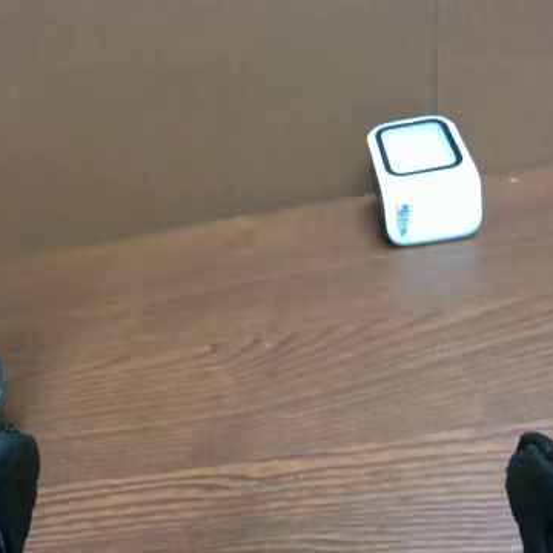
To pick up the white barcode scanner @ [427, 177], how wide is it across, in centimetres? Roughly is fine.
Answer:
Approximately 9 centimetres
